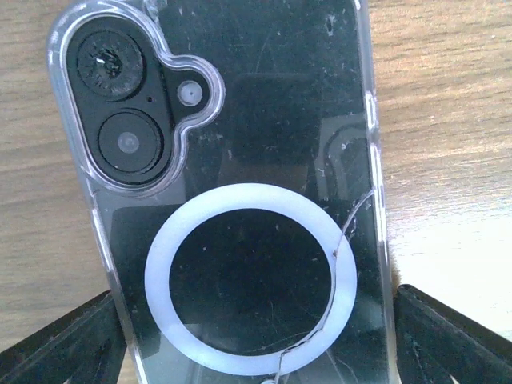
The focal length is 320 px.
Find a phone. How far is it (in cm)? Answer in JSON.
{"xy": [219, 118], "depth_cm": 7.4}
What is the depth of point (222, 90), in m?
0.07
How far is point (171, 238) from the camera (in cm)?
8.0
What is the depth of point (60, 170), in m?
0.09
